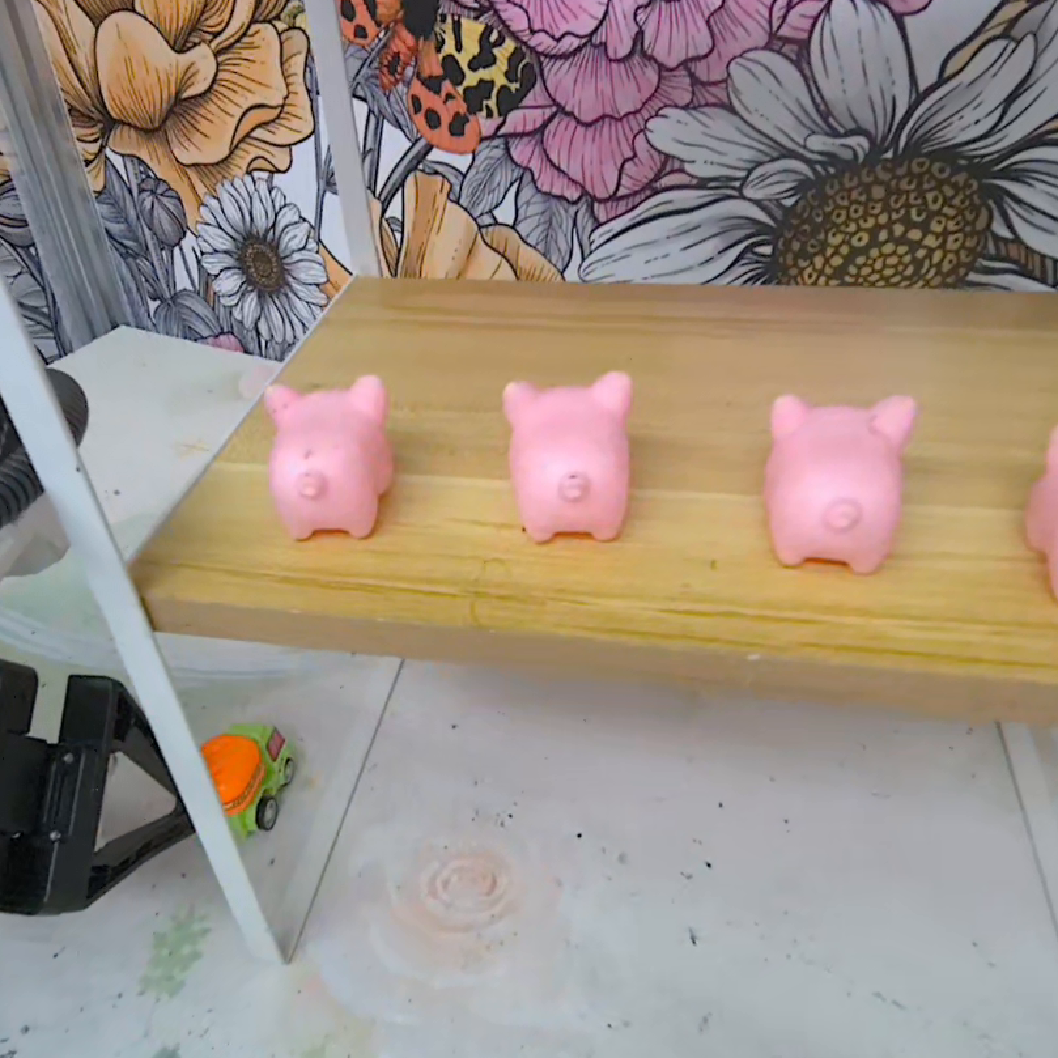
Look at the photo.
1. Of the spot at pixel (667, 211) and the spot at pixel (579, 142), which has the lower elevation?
the spot at pixel (667, 211)
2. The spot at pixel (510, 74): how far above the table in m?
around 0.188 m
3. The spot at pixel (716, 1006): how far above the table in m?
around 0.000 m
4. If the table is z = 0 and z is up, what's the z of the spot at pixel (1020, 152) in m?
around 0.170 m
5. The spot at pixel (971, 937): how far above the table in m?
around 0.000 m
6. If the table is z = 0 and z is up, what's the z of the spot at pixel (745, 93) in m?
around 0.186 m
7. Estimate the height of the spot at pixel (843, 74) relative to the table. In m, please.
around 0.196 m
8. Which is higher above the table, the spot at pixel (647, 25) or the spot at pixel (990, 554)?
the spot at pixel (647, 25)
